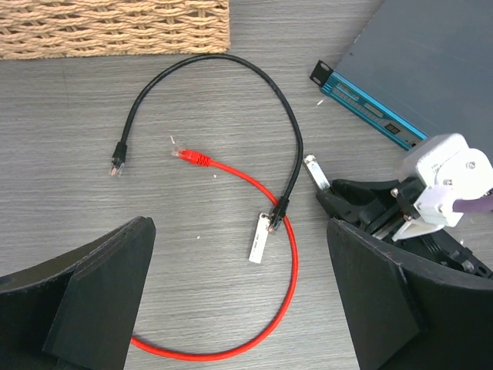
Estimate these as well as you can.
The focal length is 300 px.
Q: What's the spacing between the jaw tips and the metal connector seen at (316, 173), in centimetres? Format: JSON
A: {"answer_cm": 22.5}
